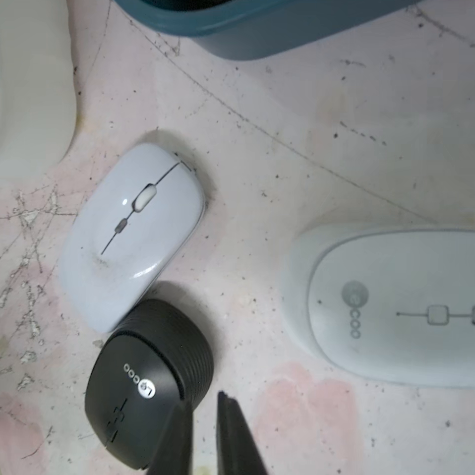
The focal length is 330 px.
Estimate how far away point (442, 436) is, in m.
0.144
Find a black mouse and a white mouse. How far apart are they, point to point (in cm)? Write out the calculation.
Black mouse: pixel (153, 370), depth ≈ 16.5 cm
White mouse: pixel (140, 215), depth ≈ 16.9 cm
Offset in the image plane ≈ 7.2 cm
Depth offset = 16.9 - 16.5 = 0.4 cm
Distance = √(offset in the image plane² + depth offset²) = √(7.2² + 0.4²) = 7.2 cm
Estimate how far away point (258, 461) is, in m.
0.070
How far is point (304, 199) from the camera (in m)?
0.160
